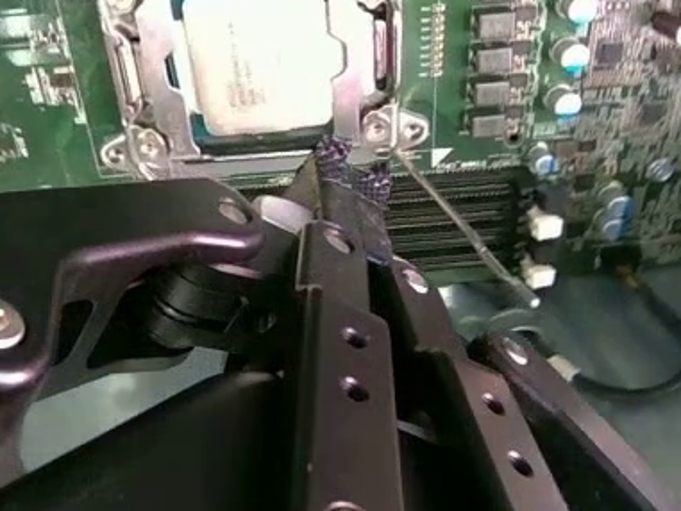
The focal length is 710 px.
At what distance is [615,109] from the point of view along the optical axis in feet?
0.745

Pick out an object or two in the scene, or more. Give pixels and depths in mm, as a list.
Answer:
- cpu cover (385, 40): 202 mm

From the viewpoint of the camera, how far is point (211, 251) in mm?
102

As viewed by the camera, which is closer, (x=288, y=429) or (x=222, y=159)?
(x=288, y=429)

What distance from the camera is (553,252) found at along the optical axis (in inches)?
9.34

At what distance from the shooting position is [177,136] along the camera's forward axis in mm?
210

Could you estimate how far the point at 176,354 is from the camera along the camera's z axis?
0.358 ft

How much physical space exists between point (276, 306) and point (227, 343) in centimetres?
1.0

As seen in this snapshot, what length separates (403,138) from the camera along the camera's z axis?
0.734 ft

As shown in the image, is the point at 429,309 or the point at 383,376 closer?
the point at 383,376

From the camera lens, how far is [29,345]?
0.069 metres

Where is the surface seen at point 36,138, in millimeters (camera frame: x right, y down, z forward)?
(-95, -36, 213)

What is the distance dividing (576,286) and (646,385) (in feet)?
0.157

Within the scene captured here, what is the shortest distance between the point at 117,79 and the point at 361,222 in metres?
0.103

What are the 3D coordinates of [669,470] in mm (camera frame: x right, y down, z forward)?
(88, 58, 200)

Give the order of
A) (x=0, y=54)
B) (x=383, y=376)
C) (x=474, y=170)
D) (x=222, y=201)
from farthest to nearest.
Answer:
(x=474, y=170) > (x=0, y=54) > (x=222, y=201) > (x=383, y=376)

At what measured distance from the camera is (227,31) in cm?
19.1

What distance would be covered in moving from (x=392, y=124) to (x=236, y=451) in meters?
0.157
